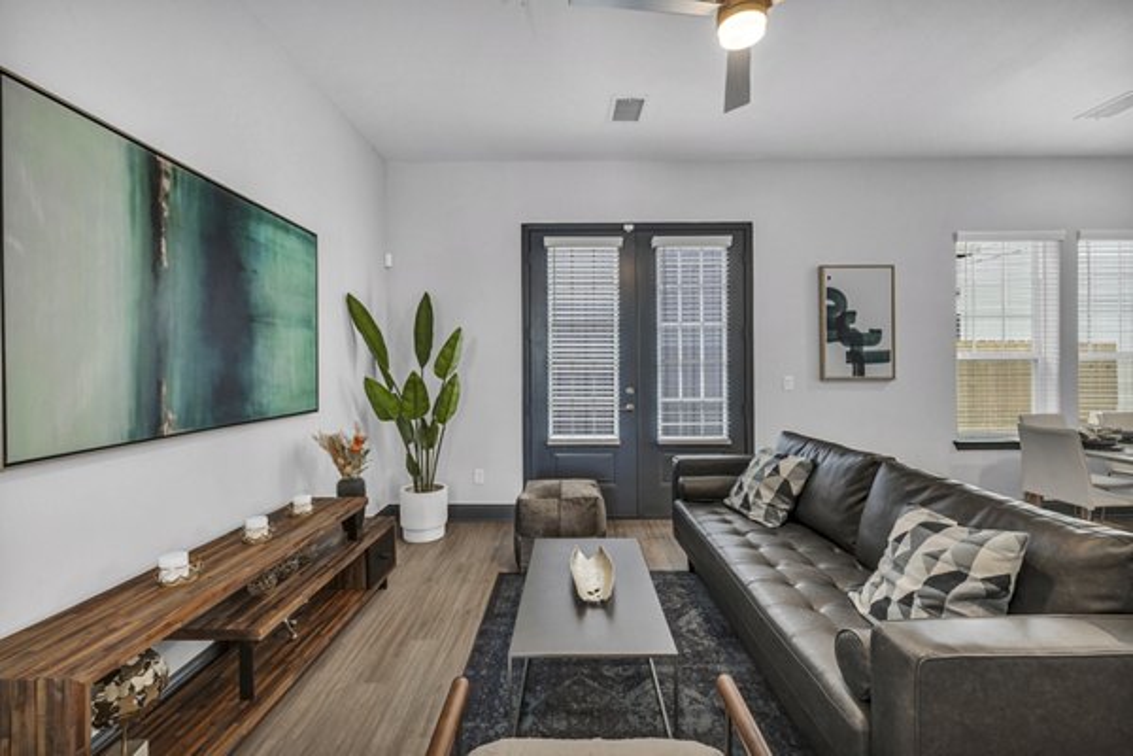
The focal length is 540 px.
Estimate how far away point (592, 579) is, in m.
2.00
